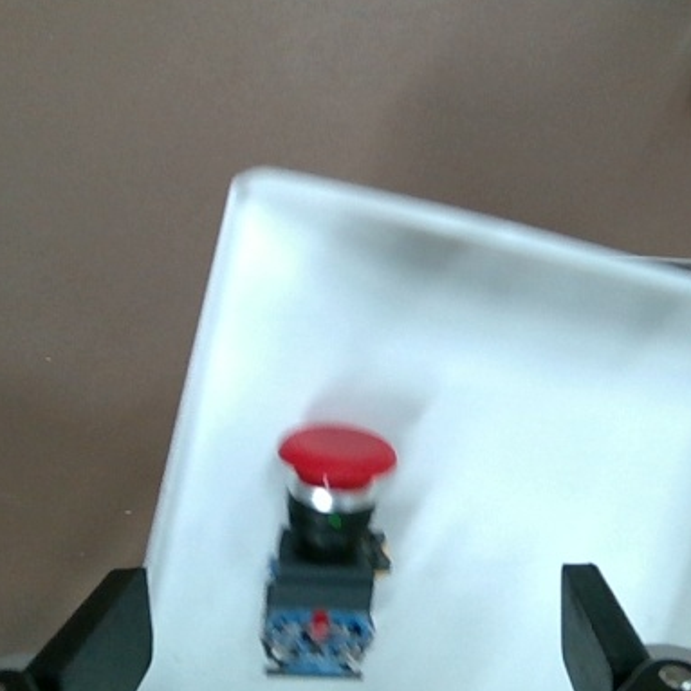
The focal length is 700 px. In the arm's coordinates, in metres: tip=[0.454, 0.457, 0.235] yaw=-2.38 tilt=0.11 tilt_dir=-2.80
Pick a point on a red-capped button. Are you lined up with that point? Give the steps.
Red-capped button: pixel (331, 455)
Spot straight below the gripper: (344, 458)
Error right in the image ~ -0.005 m
Error up in the image ~ 0.001 m
Image right, in the arm's axes = (cos(yaw), sin(yaw)) = (cos(-2.38), sin(-2.38)) = (-0.724, -0.690)
Image up, in the arm's axes = (-sin(yaw), cos(yaw)) = (0.690, -0.724)
Move = error right * image right + error up * image up = -0.005 * (-0.724, -0.690) + 0.001 * (0.690, -0.724) = (0.004, 0.003) m
New position = tip + move = (0.454, 0.457) + (0.004, 0.003) = (0.458, 0.460) m
Distance to move = sqrt(0.004**2 + 0.003**2) = 0.005 m
Lined up (within 0.02 m)? 0.005 < 0.02, so yes
